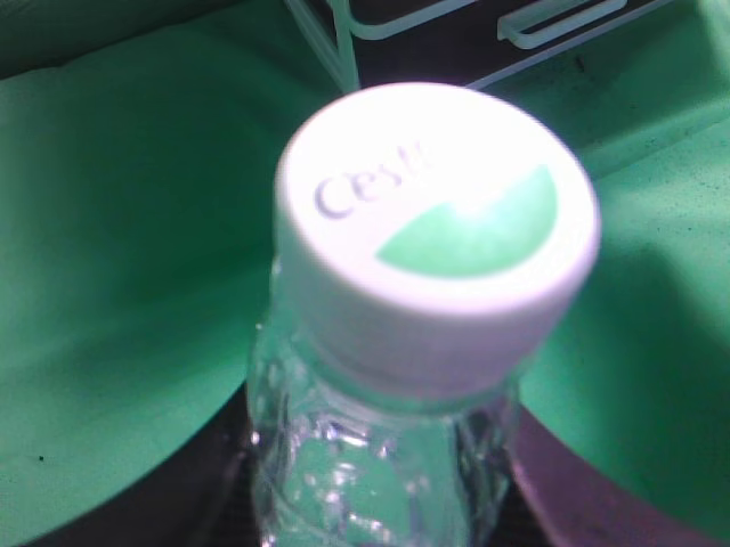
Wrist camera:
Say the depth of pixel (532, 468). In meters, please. Roughly 0.078m
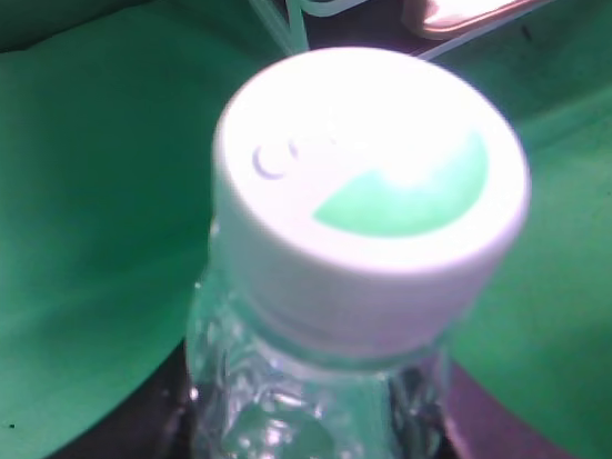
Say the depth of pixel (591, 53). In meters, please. Roughly 0.479m
